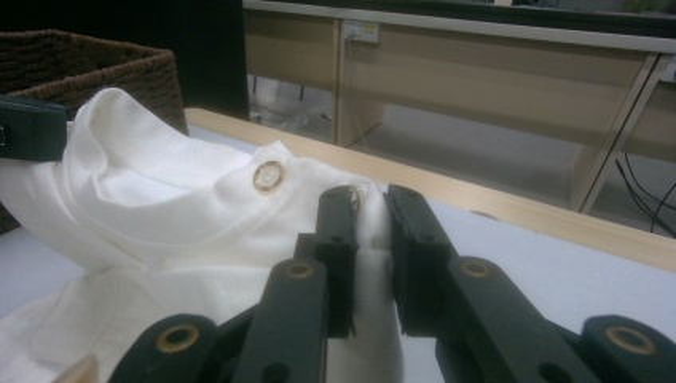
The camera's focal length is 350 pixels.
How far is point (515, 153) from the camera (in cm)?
202.7
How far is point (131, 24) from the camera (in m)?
0.993
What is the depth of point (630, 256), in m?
0.332
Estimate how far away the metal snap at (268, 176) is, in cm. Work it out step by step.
Real size: about 1.3 cm
Opposite edges: (268, 161), (268, 192)
Apparent size = 192 - 161 = 31 px
Distance from the camera = focal length * real size / apparent size = 350 * 1.3 / 31 = 14.7 cm
